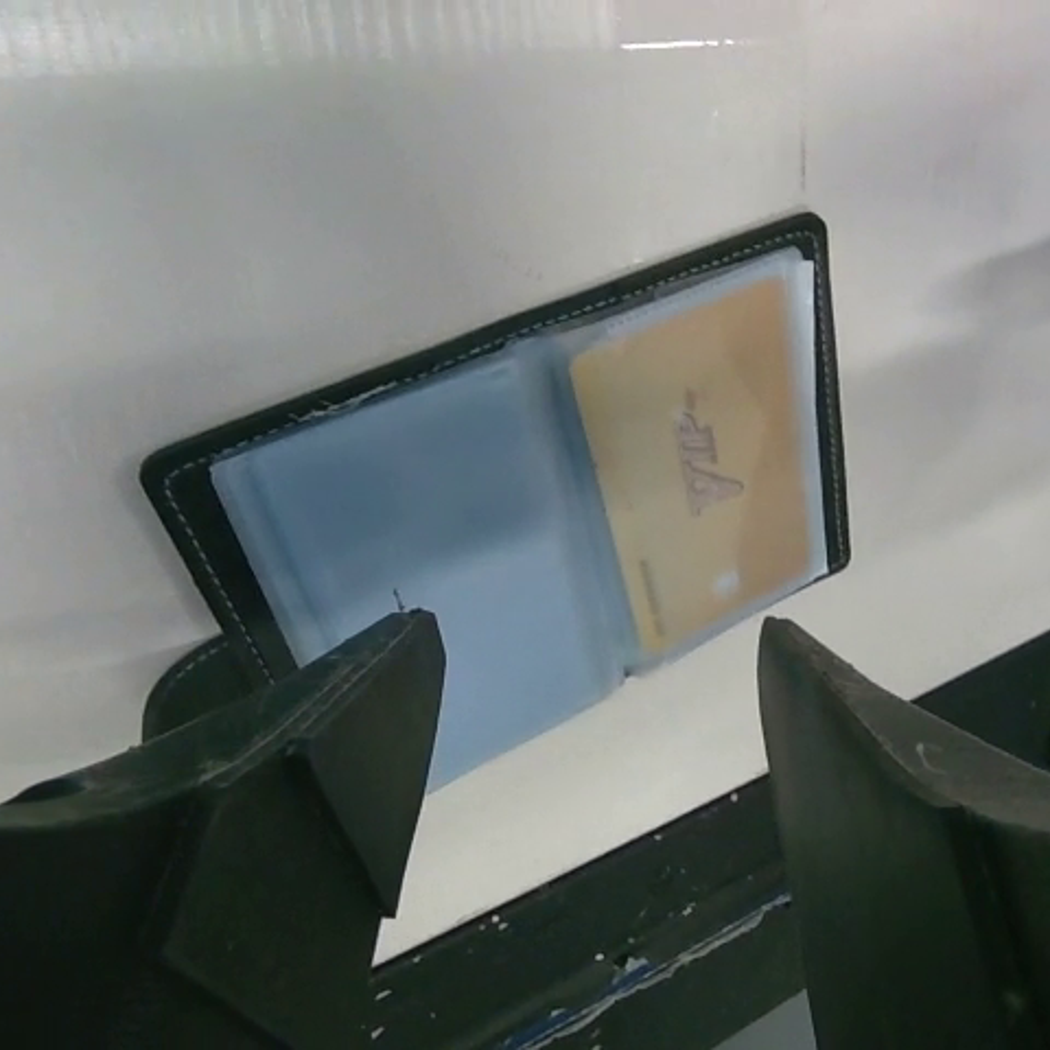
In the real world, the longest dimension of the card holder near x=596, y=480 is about 16 cm.
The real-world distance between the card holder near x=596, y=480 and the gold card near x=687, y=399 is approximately 3 cm.
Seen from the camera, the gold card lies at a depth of 20 cm.
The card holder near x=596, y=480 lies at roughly 20 cm from the camera.
